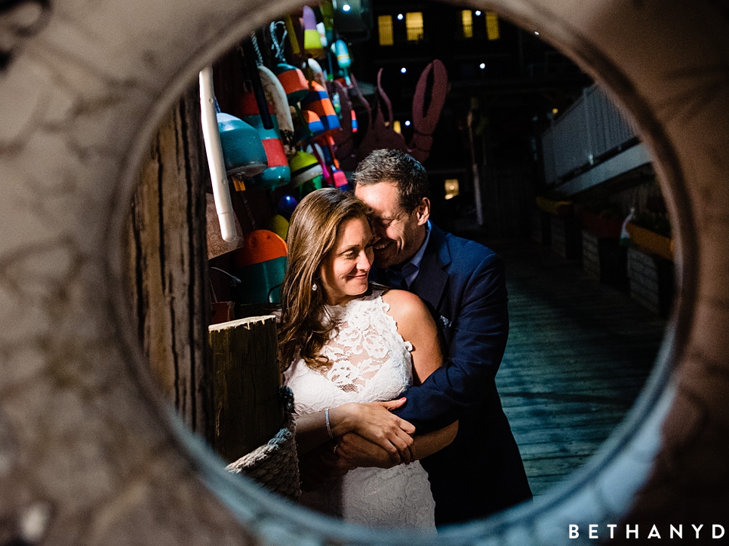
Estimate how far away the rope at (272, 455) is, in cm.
102.7
